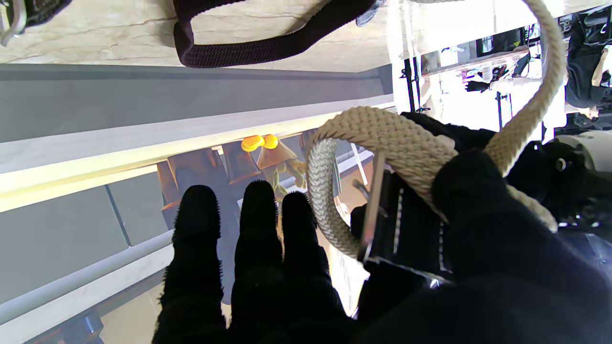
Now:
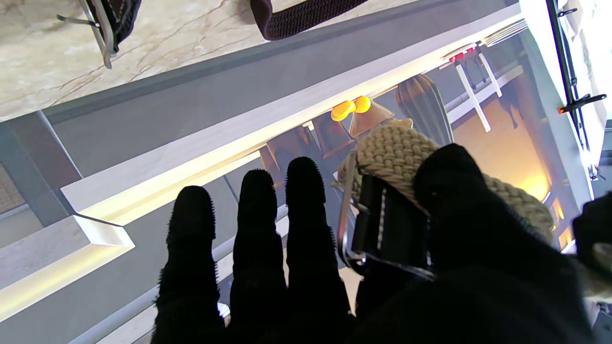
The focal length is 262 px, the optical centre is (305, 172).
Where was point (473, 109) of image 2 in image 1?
[356, 165]
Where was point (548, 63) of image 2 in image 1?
hidden
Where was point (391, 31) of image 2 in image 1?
[298, 88]
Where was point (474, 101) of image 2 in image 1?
[357, 158]
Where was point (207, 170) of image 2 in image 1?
[85, 176]
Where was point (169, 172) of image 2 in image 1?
[33, 170]
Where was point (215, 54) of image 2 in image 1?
[124, 62]
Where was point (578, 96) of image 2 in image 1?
hidden
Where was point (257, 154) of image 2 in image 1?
[154, 168]
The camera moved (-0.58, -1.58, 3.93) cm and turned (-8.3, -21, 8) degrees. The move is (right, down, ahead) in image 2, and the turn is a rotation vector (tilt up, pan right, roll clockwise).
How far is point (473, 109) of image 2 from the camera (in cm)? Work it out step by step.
Match in image 1: (356, 165)
Lens distortion: small
With the camera's turn undone = (356, 165) rotated by (8.3, 21, -8) degrees = (466, 106)
Shift in x = 466 - 473 = -7 px, too small to triangulate
Estimated depth ≈ 64.3 cm
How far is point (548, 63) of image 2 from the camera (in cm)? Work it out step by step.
Match in image 1: hidden, so can't triangulate
Estimated depth ≈ 85.8 cm
